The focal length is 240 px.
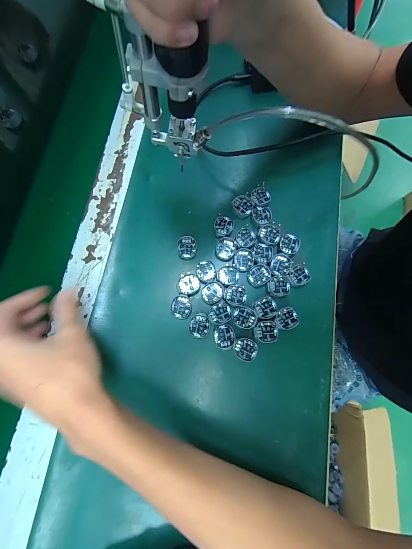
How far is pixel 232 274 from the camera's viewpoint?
29.8 centimetres

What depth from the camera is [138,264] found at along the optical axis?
0.31 meters

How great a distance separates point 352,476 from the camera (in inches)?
29.46

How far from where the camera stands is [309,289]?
302 millimetres

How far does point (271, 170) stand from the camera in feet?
1.13

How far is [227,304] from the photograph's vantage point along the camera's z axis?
290mm

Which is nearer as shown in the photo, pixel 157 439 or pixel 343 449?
pixel 157 439

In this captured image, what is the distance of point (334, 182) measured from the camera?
0.33m

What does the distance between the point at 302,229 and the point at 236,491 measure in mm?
288

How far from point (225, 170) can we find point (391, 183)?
1.20 m

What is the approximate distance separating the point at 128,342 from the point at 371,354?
349mm

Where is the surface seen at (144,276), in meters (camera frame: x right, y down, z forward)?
(-0.082, 0.003, 0.313)

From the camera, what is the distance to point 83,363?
20.1 centimetres

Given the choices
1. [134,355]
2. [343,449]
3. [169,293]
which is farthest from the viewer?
[343,449]

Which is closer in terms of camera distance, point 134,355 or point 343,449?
point 134,355

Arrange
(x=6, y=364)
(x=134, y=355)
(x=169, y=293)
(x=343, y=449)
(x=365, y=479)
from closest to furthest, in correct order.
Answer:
(x=6, y=364), (x=134, y=355), (x=169, y=293), (x=365, y=479), (x=343, y=449)

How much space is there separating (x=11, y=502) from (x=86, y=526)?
0.269ft

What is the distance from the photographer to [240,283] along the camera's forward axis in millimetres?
296

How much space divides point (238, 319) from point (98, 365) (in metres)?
0.15

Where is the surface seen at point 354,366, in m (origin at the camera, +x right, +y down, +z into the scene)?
(0.276, 0.171, 0.446)

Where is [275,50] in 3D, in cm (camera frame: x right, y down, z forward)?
(5.1, -16.3, 17.1)

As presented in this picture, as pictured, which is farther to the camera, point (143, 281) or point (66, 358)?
point (143, 281)

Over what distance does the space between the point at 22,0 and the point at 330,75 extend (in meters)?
1.21
